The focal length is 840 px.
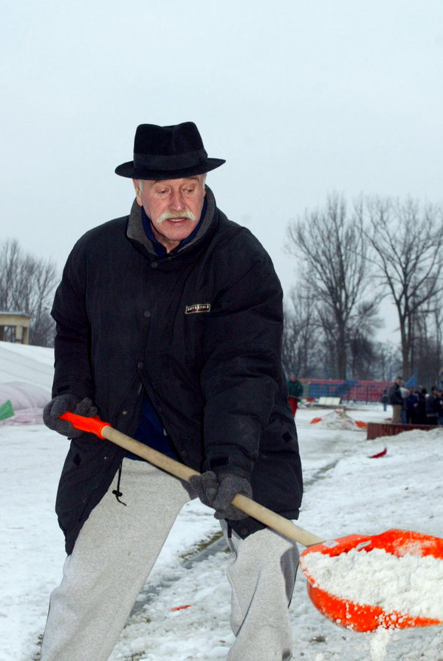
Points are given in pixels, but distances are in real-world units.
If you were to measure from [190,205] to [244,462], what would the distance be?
78 cm

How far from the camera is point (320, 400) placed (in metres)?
40.4

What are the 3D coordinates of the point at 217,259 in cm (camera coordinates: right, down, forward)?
(-1, -21, 255)

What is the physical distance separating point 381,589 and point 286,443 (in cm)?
68

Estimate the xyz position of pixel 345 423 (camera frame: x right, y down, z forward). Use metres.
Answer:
(3.22, 2.40, 21.59)

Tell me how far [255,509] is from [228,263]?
0.74 meters

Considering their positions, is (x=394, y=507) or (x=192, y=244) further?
(x=394, y=507)

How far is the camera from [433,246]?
144ft

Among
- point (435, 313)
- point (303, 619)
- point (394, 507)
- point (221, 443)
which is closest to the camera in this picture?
point (221, 443)

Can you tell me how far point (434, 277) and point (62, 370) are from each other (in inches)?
1683

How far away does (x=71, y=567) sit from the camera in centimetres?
243

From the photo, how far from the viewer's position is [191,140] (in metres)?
2.52

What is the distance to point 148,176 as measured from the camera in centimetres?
247

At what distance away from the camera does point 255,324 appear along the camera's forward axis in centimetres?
252

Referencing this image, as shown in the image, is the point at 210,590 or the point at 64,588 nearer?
the point at 64,588

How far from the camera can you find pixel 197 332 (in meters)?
2.55

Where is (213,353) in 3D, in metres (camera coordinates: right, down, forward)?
(-0.03, 0.07, 2.54)

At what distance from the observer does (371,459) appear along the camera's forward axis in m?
11.2

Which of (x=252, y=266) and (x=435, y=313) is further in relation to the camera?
(x=435, y=313)

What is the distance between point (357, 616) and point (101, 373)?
48.8 inches

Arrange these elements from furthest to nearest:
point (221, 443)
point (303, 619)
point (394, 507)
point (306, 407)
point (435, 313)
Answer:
point (435, 313), point (306, 407), point (394, 507), point (303, 619), point (221, 443)

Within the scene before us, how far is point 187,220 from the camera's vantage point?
2.51 meters

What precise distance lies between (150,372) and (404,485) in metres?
5.71
